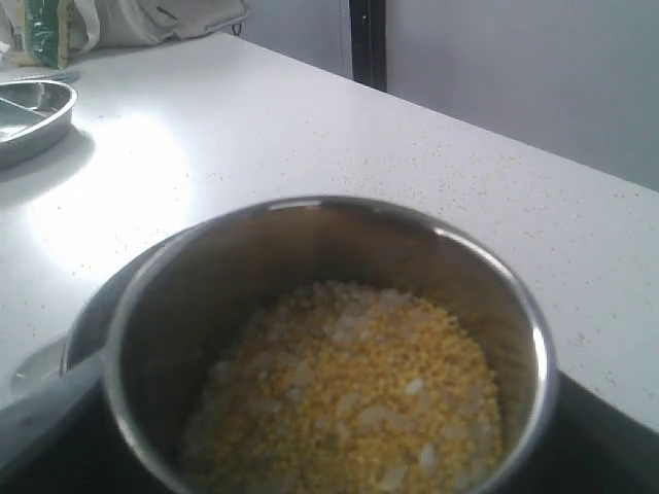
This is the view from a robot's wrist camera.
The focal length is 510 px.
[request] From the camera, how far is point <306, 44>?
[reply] 46.4 in.
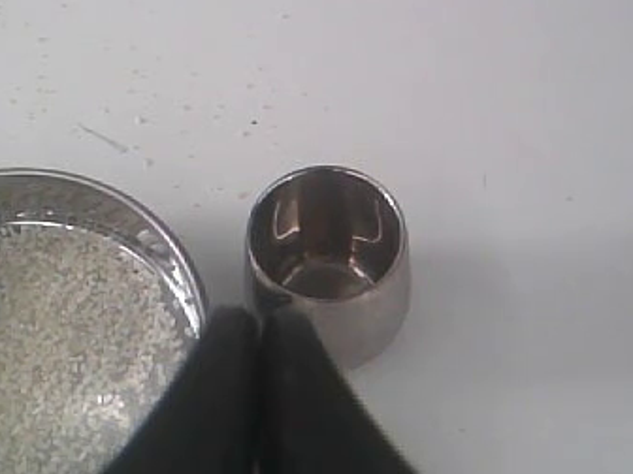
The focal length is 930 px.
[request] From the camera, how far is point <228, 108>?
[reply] 20.7 in.
